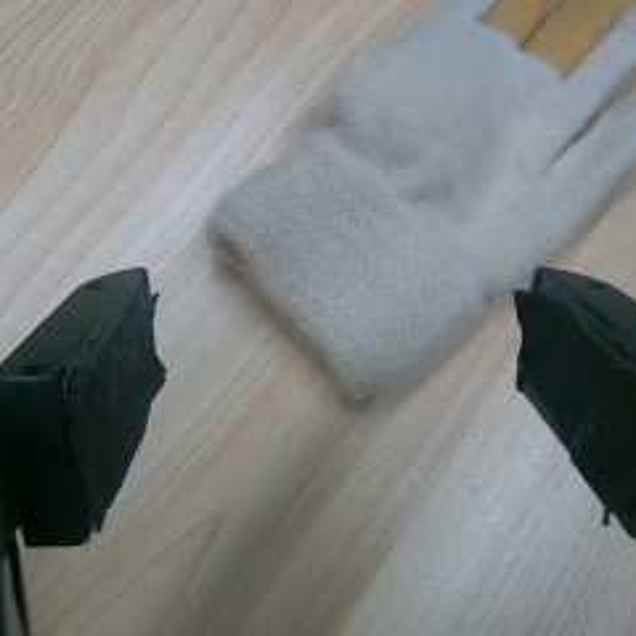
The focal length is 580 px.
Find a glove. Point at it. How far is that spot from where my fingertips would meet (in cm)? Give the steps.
Where the fingertips would meet: pixel (327, 293), depth ≈ 10.8 cm
Glove: pixel (465, 155), depth ≈ 17.9 cm
Ahead = object depth - fingertip depth = 17.9 - 10.8 = 7.1 cm
Right of the fingertips ≈ 4.6 cm
Down from the fingertips ≈ -4.6 cm
Distance = √(ahead² + right² + down²) = √(7.1² + 4.6² + (-4.6)²) = 9.6 cm
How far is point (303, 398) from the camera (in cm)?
16.9
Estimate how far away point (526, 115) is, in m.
0.199
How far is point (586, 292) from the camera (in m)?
0.094
